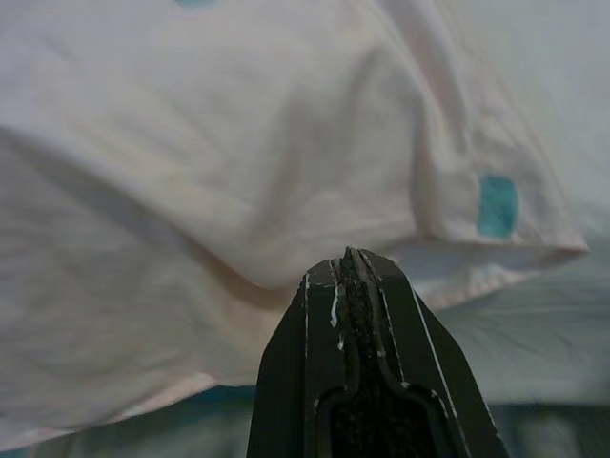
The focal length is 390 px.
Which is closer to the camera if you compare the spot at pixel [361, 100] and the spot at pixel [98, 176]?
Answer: The spot at pixel [98, 176].
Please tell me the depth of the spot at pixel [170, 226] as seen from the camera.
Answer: 169 mm.
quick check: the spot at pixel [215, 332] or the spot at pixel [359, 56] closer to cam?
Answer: The spot at pixel [359, 56].
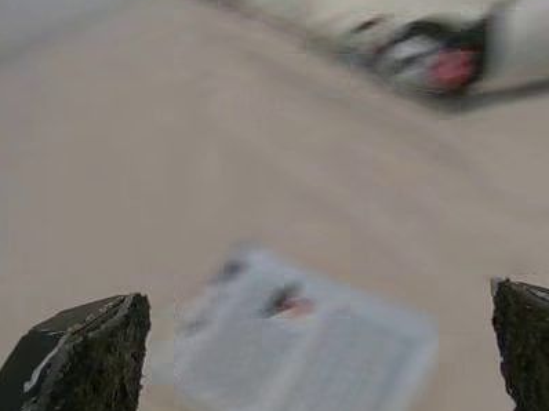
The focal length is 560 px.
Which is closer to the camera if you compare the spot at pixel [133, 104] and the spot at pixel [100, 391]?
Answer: The spot at pixel [100, 391].
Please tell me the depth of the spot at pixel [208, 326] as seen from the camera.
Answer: 512 mm.
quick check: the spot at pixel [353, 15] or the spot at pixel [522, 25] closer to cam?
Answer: The spot at pixel [522, 25].
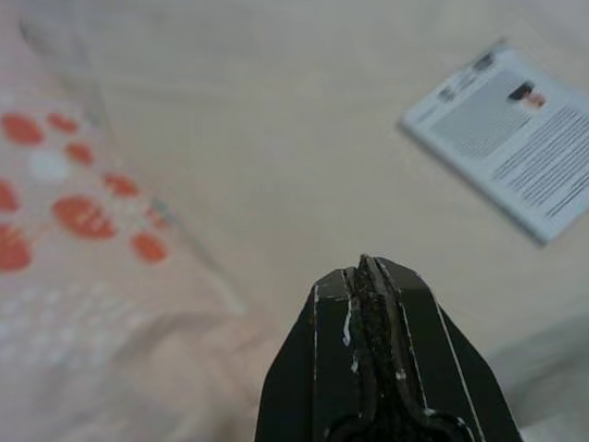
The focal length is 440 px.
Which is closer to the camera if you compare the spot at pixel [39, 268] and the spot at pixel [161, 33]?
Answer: The spot at pixel [39, 268].
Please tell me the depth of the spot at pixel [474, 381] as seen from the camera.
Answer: 63 mm.
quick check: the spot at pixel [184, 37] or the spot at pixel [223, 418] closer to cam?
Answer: The spot at pixel [223, 418].
